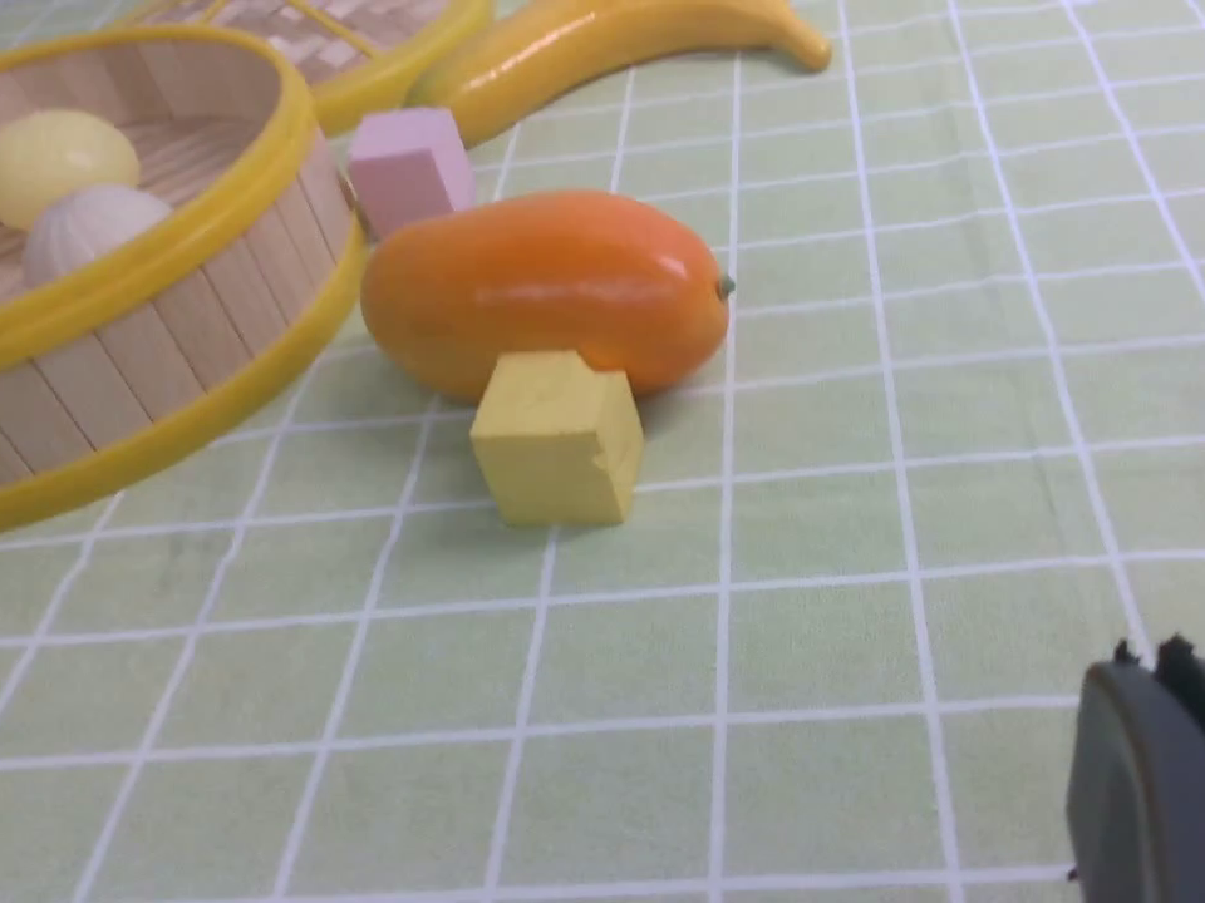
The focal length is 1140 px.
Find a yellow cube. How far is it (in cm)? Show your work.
Pixel: (556, 430)
Endpoints: (556, 351), (556, 523)
Apparent span = 523 - 351 = 172 px
Physical span ≈ 4.9 cm
Distance = focal length * physical span / apparent span = 1140 * 4.9 / 172 = 32.5 cm
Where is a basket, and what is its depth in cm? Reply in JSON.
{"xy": [82, 378], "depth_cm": 34.6}
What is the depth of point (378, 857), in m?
0.26
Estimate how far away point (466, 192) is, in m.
0.45
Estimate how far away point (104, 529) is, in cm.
36.0
